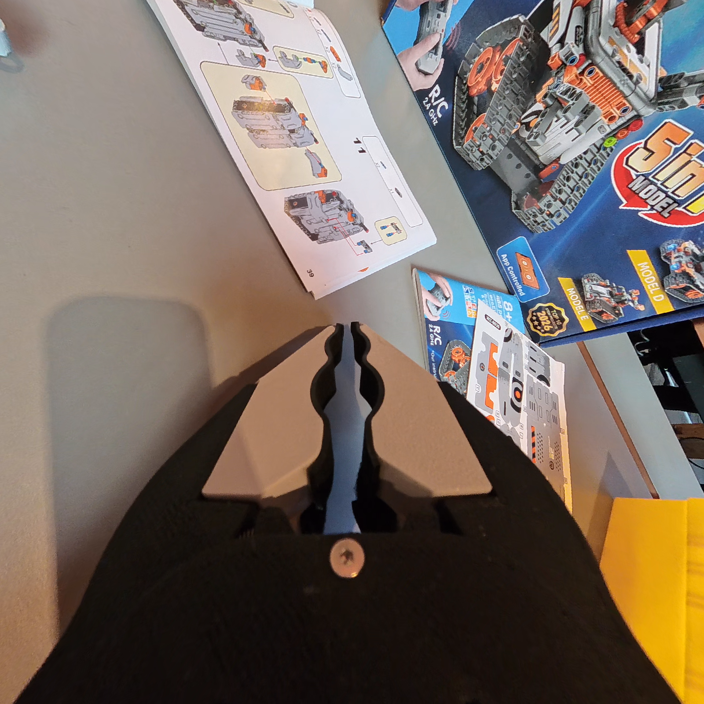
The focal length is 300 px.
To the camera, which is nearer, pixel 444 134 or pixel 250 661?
pixel 250 661

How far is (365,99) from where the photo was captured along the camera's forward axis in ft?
0.700

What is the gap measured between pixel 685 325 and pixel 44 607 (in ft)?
6.017

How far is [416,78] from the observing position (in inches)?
9.95

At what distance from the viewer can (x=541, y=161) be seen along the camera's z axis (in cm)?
21.3

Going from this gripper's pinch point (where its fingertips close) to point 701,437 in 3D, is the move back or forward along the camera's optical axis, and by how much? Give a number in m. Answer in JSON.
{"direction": "forward", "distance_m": 1.688}

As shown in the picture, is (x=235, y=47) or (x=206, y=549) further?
(x=235, y=47)

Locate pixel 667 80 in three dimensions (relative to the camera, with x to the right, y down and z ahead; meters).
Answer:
(0.170, -0.146, 0.159)

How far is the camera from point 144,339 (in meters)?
0.110

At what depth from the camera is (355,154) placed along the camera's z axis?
0.649ft

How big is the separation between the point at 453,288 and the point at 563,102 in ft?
0.442

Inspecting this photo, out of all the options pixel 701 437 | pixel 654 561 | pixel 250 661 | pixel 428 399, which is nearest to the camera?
pixel 250 661

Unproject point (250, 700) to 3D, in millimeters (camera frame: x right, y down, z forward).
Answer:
(-13, 44, 37)

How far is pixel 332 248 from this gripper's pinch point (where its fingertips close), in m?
0.049

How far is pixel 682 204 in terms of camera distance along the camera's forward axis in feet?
0.566

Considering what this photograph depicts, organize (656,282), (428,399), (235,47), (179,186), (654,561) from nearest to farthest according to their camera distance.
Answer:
(428,399), (179,186), (235,47), (656,282), (654,561)

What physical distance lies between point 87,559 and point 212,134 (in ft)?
0.590

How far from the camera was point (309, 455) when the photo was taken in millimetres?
72

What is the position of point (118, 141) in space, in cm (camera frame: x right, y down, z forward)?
(-9.6, -8.7, 12.2)

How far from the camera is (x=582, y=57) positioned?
7.02 inches

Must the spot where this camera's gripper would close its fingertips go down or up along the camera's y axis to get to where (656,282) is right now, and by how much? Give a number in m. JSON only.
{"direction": "up", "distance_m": 0.032}

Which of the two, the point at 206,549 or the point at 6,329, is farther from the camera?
the point at 6,329

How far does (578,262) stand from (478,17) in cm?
18.6

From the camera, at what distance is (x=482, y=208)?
25.5 cm

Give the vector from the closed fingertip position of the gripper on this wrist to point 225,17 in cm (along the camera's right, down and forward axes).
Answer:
(-6.5, -16.4, 0.3)

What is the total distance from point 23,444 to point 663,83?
0.327 meters

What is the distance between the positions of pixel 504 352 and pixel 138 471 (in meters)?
0.238
